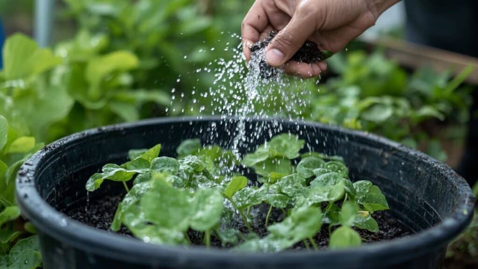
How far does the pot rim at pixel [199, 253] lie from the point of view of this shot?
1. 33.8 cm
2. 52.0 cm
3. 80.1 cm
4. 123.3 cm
3. 80.1 cm

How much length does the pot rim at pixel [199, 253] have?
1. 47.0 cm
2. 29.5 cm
1. 47.0 cm

